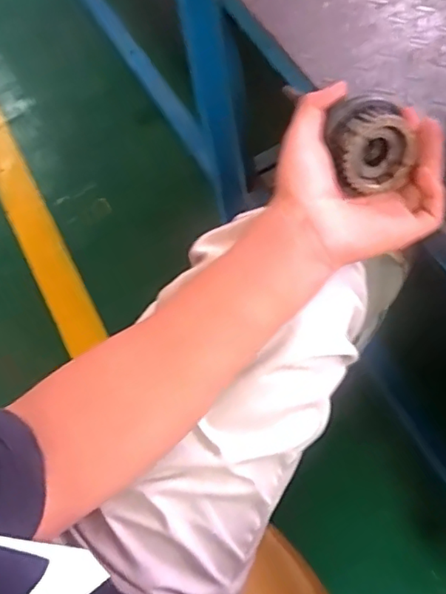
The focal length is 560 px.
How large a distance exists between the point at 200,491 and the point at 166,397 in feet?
0.294

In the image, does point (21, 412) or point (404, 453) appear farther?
point (404, 453)

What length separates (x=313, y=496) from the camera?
1.060 metres

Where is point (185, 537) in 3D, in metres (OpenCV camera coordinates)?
(-0.027, 0.182, 0.431)

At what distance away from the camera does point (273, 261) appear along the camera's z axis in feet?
1.175

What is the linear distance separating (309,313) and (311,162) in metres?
0.105

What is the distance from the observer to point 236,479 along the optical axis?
42.1 centimetres

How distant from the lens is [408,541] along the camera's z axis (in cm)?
100.6

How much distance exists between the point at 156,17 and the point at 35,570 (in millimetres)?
1989

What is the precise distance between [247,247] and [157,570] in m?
0.255

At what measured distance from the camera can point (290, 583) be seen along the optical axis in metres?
0.617

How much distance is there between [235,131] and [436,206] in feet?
1.941

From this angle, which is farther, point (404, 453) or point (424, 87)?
point (404, 453)

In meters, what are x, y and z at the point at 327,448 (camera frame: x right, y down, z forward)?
(0.200, 0.287, 1.056)

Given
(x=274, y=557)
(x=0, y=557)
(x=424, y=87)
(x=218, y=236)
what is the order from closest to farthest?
(x=0, y=557) → (x=218, y=236) → (x=424, y=87) → (x=274, y=557)

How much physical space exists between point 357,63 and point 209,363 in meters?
0.399

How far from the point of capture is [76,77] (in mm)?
1627

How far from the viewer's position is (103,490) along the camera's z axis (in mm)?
398

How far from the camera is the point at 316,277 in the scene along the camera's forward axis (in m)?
0.365

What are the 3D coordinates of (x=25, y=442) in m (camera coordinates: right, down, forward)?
(-0.130, 0.097, 0.386)

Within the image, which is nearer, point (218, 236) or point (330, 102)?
point (330, 102)

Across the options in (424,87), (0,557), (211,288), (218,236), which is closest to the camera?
(0,557)

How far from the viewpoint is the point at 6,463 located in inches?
14.30
